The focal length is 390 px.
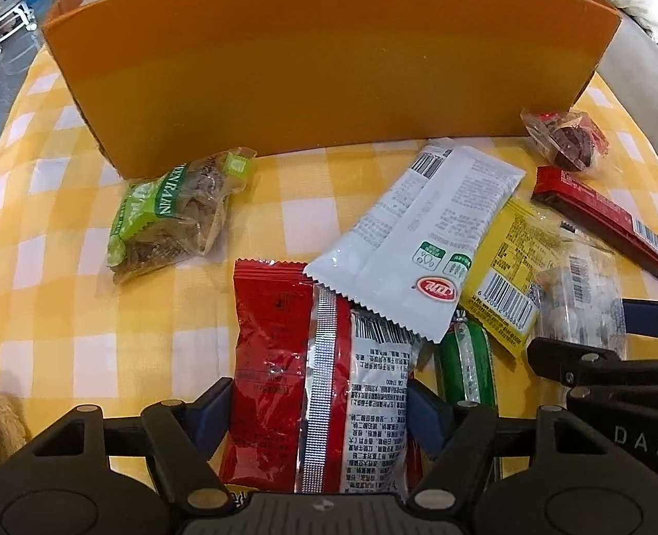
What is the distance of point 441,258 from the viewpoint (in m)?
0.167

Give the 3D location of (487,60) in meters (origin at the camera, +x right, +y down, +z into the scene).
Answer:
(0.085, -0.113, 0.175)

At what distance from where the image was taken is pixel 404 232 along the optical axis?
177 millimetres

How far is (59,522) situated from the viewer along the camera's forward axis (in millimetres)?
41

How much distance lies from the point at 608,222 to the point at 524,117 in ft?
0.284

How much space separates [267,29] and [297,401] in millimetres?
150

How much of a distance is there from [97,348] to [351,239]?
5.35 inches

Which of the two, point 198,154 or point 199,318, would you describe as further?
point 198,154

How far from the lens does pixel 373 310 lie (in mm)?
151

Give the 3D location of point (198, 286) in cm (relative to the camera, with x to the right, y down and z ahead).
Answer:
(-6.4, 0.9, 18.1)

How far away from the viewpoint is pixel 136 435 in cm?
8.3

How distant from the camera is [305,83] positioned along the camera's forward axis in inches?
6.86

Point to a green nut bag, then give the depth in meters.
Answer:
(170, 213), 0.156 meters

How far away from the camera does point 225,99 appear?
17.2cm

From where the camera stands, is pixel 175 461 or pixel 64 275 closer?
pixel 175 461

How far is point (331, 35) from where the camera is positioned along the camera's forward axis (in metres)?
0.151

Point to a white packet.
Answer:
(420, 239)

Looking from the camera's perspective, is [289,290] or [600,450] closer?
[600,450]

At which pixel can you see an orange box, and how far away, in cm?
(321, 62), 16.4 cm

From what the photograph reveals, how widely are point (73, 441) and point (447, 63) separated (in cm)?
21.9

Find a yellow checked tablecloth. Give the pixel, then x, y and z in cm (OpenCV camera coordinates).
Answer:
[63,280], at (-14.6, 0.5, 17.7)
